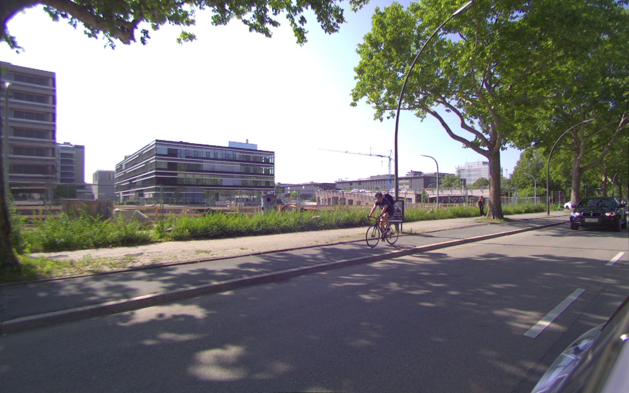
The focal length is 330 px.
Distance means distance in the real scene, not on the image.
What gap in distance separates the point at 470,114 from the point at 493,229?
15677mm

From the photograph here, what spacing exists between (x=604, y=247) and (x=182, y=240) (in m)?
13.5

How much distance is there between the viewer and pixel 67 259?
7.07 metres

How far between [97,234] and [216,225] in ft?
12.2

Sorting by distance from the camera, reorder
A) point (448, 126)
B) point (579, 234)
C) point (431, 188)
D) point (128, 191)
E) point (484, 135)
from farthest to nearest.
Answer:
point (431, 188), point (448, 126), point (484, 135), point (579, 234), point (128, 191)

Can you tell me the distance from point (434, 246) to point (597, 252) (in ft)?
14.1

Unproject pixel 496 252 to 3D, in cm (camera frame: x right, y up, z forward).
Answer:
(553, -169, 966)

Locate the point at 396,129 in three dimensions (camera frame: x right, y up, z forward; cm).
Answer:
(368, 260, 1391)

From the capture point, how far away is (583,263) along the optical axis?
7.61m

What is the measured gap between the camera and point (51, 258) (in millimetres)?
6846

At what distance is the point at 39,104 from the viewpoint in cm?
6774

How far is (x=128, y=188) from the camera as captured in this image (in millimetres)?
11929

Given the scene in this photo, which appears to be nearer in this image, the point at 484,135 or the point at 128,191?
the point at 128,191

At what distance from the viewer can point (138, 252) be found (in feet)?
26.6

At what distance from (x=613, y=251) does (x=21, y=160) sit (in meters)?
88.2

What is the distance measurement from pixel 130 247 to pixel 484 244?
1143 cm

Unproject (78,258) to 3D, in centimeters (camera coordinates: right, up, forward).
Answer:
(-526, -144, 738)

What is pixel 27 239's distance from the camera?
348 inches

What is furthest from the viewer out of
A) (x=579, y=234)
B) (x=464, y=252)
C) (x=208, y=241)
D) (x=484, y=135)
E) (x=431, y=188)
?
(x=431, y=188)

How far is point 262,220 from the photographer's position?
13723mm

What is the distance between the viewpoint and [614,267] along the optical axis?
709cm

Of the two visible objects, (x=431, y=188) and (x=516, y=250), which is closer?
(x=516, y=250)

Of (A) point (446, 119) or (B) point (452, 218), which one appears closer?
(B) point (452, 218)
